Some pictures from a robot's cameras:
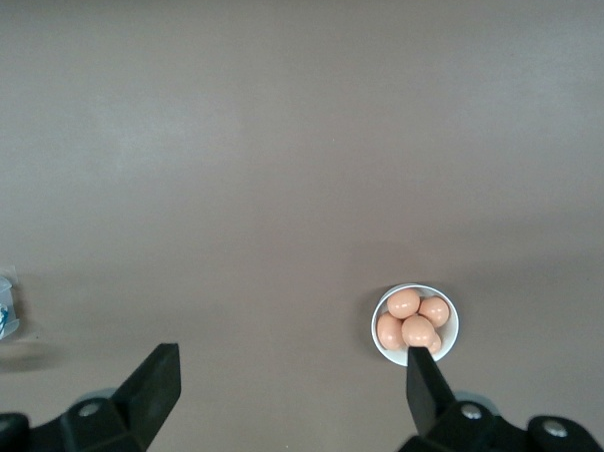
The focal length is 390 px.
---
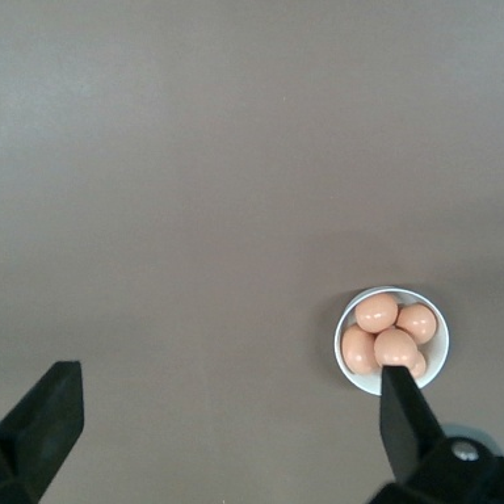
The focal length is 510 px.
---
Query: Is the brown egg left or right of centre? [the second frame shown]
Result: right
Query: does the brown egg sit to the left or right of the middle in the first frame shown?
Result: right
